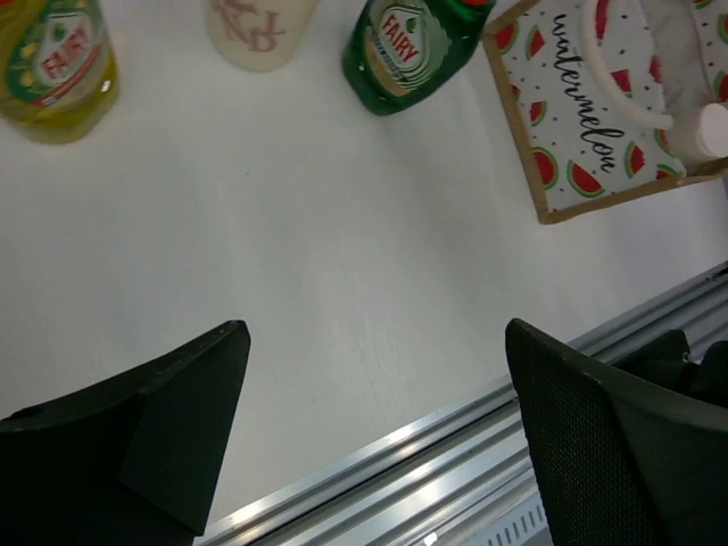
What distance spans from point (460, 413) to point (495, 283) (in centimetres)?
13.6

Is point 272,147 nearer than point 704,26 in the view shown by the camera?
Yes

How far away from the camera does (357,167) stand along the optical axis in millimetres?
406

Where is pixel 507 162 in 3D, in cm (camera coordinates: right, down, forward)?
(14.9, -12.0, 47.7)

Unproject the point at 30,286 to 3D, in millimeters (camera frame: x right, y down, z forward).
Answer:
(-235, 9, 303)

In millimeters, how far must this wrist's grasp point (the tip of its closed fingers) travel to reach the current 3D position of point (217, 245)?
242

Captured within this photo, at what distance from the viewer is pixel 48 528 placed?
6.8 cm

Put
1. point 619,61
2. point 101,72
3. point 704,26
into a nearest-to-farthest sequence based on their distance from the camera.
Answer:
1. point 101,72
2. point 619,61
3. point 704,26

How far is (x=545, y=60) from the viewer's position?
42.6 cm

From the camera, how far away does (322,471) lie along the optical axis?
14.88 inches

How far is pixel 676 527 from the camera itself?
0.06 meters

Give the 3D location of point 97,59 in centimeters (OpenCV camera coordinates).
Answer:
(-17.2, -13.5, 27.7)

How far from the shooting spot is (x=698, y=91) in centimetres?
42.8

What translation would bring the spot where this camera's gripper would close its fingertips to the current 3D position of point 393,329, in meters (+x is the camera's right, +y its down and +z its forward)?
(0.020, 0.032, 0.262)

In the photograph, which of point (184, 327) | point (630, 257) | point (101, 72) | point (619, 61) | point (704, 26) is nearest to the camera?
point (101, 72)

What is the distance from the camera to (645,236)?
1.838ft

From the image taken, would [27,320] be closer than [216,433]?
No

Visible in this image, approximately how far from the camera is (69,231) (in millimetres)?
314

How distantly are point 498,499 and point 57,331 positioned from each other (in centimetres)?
42.2

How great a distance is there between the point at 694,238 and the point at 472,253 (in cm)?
37.1

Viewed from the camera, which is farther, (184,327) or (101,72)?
(184,327)

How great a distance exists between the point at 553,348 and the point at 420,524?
37.2 centimetres

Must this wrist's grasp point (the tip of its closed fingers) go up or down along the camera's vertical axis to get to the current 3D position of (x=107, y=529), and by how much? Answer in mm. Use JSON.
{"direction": "down", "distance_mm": 27}

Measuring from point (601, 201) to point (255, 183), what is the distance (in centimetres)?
32.3

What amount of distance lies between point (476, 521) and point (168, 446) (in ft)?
1.39

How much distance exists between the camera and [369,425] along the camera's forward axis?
39.7 cm

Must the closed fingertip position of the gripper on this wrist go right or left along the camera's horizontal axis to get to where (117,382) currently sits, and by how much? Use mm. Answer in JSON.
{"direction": "left", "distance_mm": 55}
